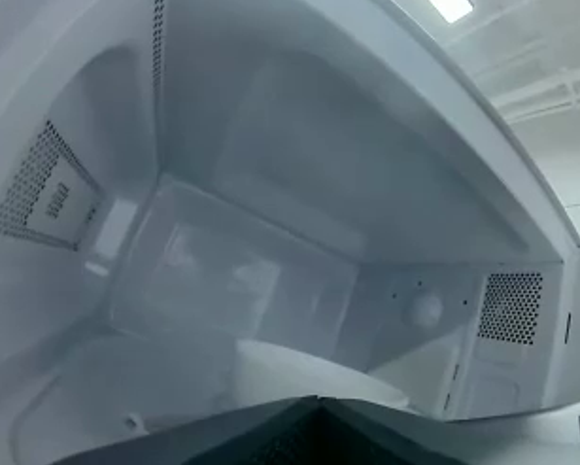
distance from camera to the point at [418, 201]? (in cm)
17.5

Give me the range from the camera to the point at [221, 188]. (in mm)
309

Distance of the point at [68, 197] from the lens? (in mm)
166

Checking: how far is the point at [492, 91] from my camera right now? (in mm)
2236

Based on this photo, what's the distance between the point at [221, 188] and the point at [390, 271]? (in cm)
21.6

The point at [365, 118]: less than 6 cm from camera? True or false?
false

